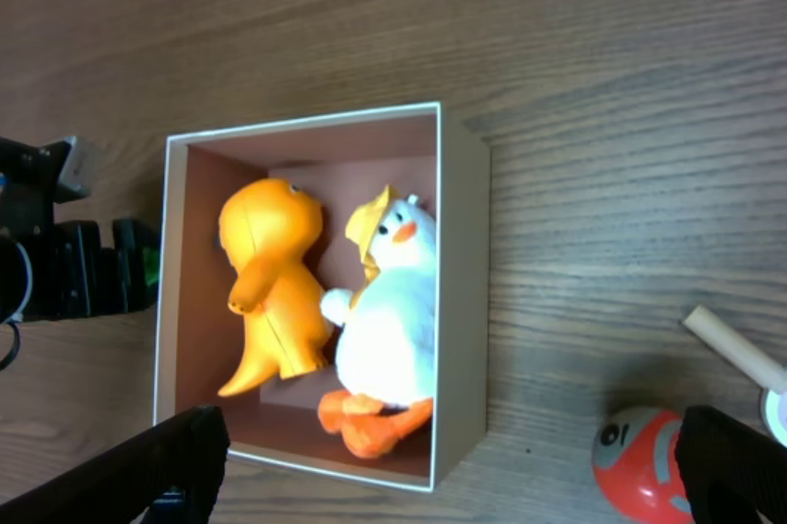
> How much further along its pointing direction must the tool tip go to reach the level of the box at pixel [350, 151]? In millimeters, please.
256 millimeters
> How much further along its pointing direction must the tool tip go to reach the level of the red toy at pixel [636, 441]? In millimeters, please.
102 millimeters
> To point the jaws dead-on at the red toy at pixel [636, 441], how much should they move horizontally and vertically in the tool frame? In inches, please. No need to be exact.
4 inches right; 4 inches down
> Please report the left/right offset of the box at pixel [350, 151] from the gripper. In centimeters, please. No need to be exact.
7 centimeters left
